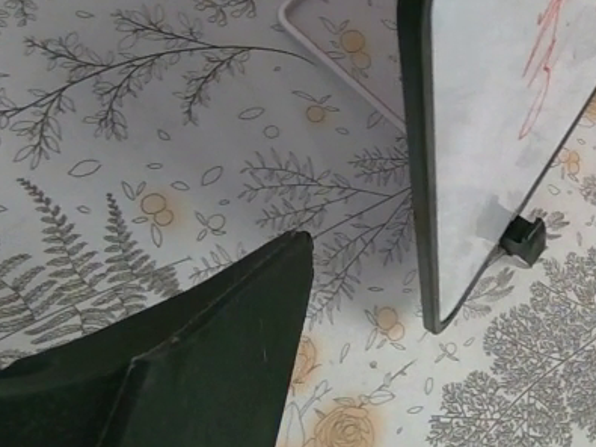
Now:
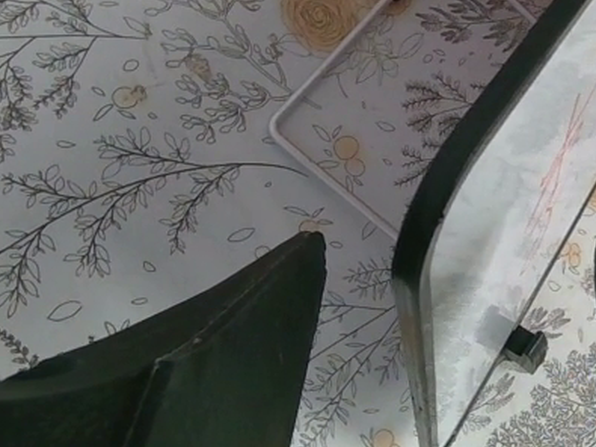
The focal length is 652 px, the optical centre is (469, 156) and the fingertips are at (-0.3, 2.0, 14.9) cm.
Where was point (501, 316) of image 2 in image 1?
[500, 205]
